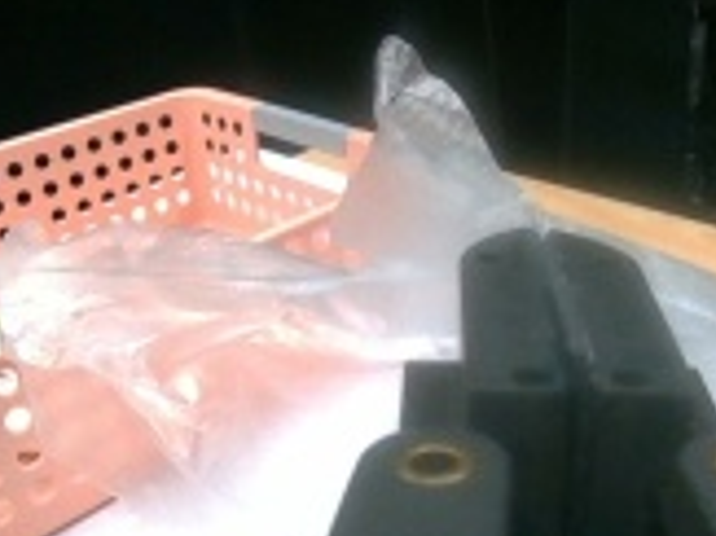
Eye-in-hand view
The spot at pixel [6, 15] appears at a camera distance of four feet.
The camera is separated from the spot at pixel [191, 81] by five feet.
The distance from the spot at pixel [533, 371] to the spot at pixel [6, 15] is four feet.
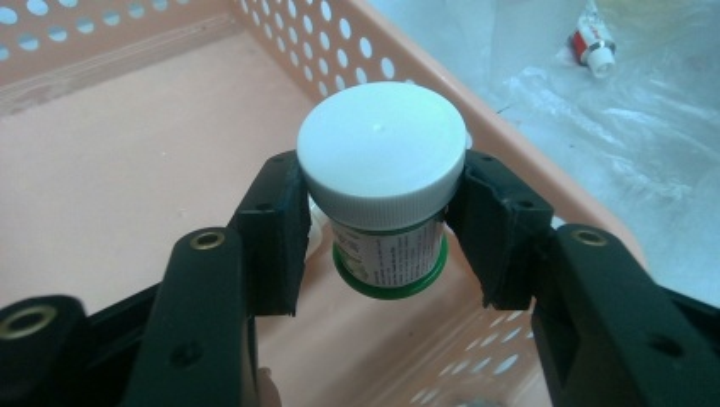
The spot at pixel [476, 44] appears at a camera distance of one foot.
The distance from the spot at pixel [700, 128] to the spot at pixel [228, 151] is one foot.
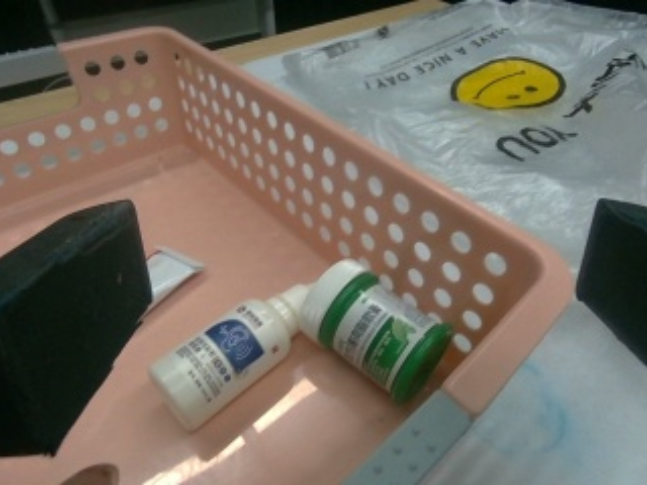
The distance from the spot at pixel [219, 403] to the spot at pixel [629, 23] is two feet.
